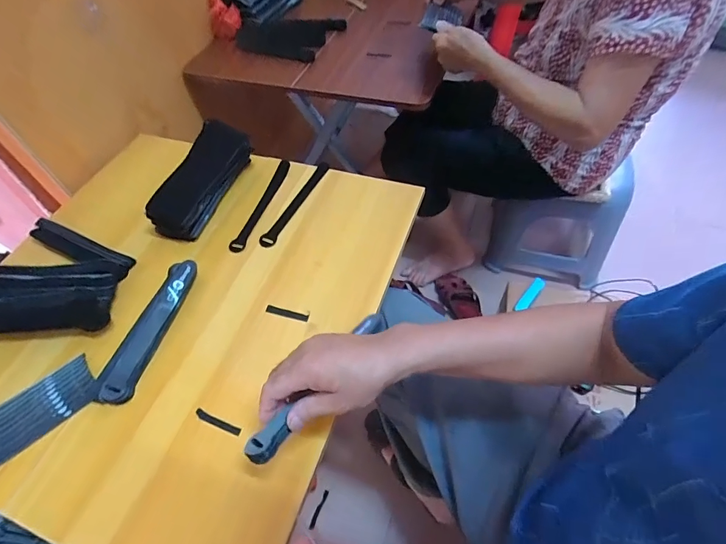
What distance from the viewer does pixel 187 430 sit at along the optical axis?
45.4cm

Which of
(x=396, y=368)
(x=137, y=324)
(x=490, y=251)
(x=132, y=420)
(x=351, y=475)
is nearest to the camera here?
(x=396, y=368)

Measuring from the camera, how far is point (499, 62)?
631 millimetres

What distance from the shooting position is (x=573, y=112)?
1.969 ft

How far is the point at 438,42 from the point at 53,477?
79.7cm

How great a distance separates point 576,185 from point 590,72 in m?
0.271

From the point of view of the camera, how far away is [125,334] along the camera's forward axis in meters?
0.532

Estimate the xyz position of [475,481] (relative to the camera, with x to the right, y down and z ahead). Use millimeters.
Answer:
(135, 252, 478)

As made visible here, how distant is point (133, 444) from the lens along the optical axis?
445 mm

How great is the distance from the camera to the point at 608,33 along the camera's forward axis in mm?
554

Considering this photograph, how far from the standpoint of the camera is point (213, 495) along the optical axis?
0.416m

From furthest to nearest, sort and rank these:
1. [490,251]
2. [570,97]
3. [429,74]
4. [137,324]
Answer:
[490,251] > [429,74] > [570,97] > [137,324]

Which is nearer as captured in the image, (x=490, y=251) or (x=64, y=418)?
(x=64, y=418)

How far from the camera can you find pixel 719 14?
1.877 feet

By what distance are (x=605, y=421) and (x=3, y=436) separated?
0.698 m

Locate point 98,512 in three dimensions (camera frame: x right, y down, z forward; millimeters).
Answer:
(-267, 243, 402)

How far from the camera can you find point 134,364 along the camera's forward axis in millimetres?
487

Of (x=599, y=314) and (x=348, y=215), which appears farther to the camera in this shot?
(x=348, y=215)

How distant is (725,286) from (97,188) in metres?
0.923

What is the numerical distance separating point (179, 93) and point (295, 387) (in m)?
1.080

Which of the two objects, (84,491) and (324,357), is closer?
(324,357)

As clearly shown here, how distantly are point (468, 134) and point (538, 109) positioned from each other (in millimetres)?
227

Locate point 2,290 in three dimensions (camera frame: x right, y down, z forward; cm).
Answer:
(-50.6, 2.6, 55.9)
